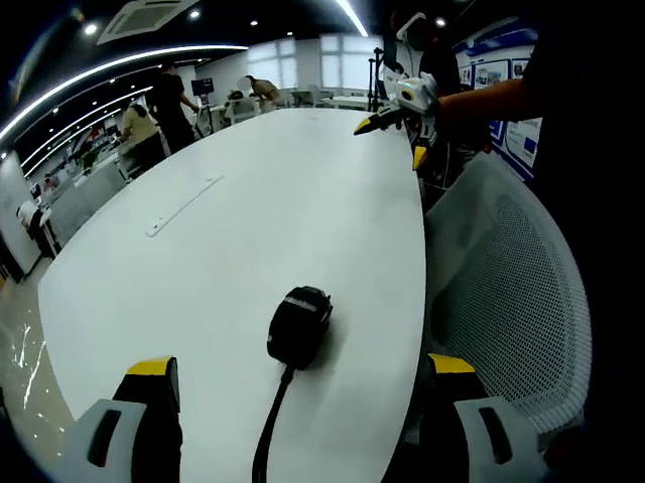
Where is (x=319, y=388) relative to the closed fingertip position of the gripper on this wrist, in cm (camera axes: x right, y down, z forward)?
(0.6, 9.8, 9.9)

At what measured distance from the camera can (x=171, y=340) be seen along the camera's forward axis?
253mm

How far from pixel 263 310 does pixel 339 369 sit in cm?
13.2

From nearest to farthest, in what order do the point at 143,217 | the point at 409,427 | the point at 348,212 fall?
1. the point at 409,427
2. the point at 348,212
3. the point at 143,217

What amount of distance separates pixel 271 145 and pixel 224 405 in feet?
2.84

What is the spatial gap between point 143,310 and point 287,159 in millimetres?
598

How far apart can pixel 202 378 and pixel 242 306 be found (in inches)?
4.86

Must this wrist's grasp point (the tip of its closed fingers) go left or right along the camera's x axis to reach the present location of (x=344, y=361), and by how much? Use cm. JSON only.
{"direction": "right", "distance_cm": 3.6}

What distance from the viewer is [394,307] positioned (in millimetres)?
283

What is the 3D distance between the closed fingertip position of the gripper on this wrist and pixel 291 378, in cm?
14.2

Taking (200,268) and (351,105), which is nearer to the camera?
(200,268)

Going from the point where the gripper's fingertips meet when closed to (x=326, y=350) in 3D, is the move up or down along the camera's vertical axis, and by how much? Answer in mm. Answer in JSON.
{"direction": "down", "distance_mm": 61}

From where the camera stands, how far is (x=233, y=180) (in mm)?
577

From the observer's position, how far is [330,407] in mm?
199

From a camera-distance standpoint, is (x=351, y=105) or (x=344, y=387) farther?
(x=351, y=105)

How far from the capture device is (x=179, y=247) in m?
0.39

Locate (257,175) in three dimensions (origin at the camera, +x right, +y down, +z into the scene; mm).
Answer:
(-160, -235, 584)

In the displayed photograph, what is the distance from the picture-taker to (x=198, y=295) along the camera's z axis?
31.0 cm

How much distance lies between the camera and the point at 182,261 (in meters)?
0.36

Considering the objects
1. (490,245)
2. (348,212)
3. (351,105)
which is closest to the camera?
(490,245)

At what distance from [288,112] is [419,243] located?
5.150 ft

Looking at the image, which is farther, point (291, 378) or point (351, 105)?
point (351, 105)

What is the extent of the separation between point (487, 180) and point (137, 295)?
2.208 feet

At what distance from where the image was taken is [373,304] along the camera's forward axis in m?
0.29

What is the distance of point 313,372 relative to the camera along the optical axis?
0.23m

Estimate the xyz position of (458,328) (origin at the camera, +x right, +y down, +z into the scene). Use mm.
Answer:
(196, 98, 225)

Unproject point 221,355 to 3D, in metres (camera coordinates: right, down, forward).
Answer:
(-0.120, 0.133, 0.243)
